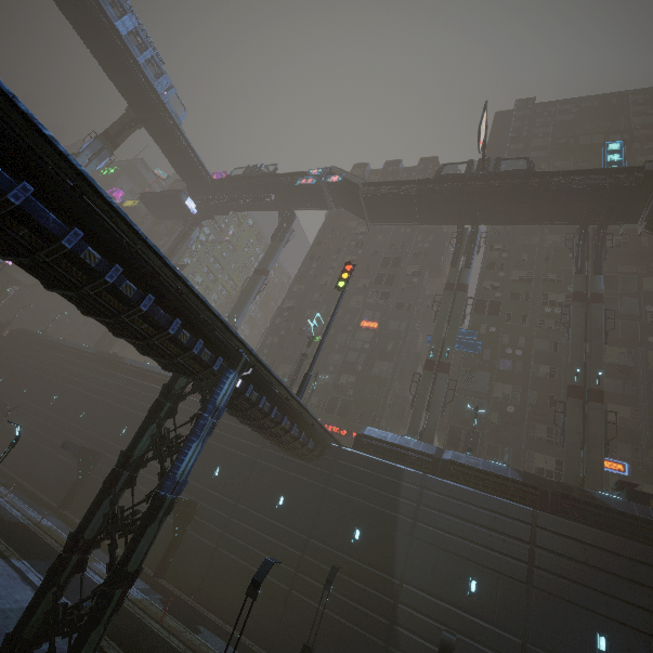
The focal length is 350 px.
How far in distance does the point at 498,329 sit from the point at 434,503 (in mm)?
21774

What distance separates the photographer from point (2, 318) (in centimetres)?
7536

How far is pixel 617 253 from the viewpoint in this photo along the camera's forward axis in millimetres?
39120

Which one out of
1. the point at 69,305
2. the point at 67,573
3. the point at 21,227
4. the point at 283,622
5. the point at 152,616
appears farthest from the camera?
the point at 69,305

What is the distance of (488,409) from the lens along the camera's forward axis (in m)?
33.7

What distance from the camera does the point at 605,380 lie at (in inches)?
1294

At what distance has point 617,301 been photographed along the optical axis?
35835mm

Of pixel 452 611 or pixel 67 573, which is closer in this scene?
pixel 67 573

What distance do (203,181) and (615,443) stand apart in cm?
5700

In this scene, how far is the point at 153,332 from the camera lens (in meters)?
11.5

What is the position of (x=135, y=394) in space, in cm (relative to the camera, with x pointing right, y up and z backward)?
(-1876, -669, -3388)

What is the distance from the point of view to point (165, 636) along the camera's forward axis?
16.6 meters

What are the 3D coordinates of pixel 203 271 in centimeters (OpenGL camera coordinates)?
(-2692, 1206, -7507)

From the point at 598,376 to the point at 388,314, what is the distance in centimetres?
2243

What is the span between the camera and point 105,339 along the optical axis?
4635 centimetres

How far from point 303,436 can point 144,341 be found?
12.5m

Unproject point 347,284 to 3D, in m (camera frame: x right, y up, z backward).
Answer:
(1.34, 2.79, -22.80)

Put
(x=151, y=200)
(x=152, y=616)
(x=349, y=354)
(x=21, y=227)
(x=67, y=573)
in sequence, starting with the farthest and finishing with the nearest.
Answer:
(x=151, y=200), (x=349, y=354), (x=152, y=616), (x=67, y=573), (x=21, y=227)

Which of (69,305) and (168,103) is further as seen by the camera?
(69,305)

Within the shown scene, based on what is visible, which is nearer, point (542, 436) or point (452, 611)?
point (452, 611)

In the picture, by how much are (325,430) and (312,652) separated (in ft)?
35.1

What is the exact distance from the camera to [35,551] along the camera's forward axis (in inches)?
759

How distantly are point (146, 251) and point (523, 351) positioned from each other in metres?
36.4
